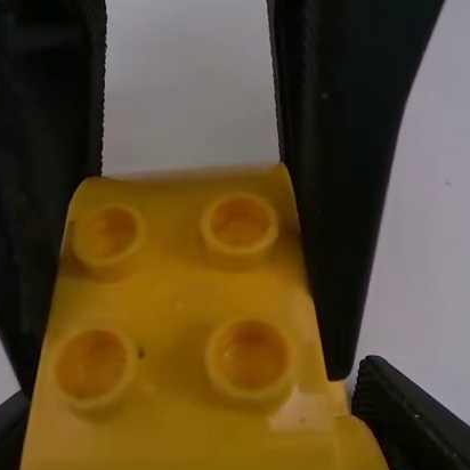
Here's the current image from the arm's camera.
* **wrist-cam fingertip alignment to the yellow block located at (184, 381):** 0.004m to the left / 0.036m up.
